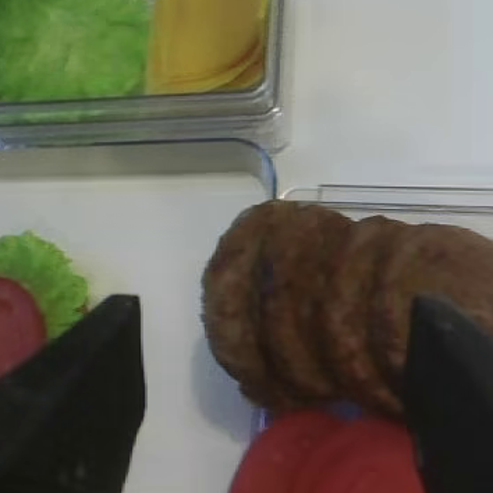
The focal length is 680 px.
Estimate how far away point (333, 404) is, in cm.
30.3
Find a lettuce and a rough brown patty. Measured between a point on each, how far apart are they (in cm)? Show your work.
Lettuce: at (32, 32), depth ~ 41.9 cm
Rough brown patty: at (351, 288), depth ~ 30.1 cm
Difference across the image ~ 23.2 cm
Depth difference = 41.9 - 30.1 = 11.8 cm
Total distance = sqrt(difference across the image**2 + depth difference**2) = sqrt(23.2**2 + 11.8**2) = 26.0 cm
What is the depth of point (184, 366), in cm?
36.3
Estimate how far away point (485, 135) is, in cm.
37.7
